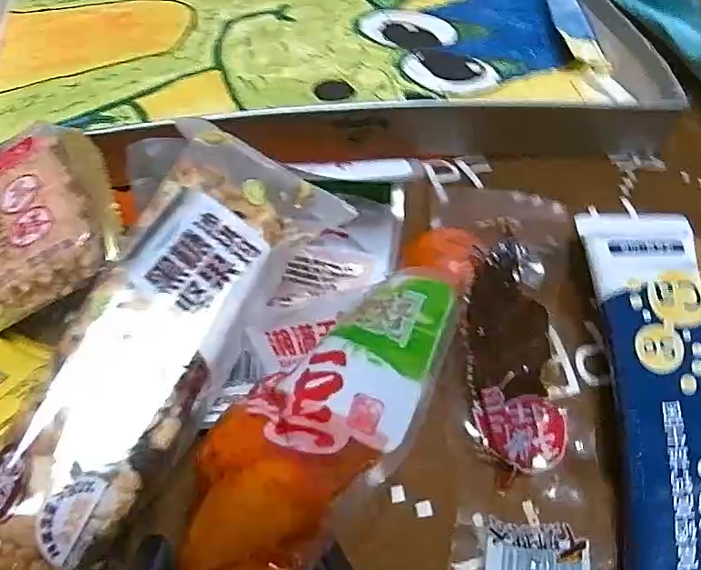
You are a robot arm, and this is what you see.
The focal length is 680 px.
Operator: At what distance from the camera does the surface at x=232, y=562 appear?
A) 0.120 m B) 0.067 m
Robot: A) 0.120 m
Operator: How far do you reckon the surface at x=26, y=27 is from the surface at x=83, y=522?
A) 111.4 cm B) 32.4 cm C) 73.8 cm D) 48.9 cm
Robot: B) 32.4 cm
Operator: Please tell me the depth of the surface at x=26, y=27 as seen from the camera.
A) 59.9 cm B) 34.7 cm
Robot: B) 34.7 cm
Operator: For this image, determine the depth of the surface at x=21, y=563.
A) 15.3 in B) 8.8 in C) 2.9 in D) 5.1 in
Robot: D) 5.1 in
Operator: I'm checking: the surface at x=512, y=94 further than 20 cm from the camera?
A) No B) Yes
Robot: B) Yes
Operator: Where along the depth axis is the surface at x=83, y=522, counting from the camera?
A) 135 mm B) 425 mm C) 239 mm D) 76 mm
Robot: A) 135 mm
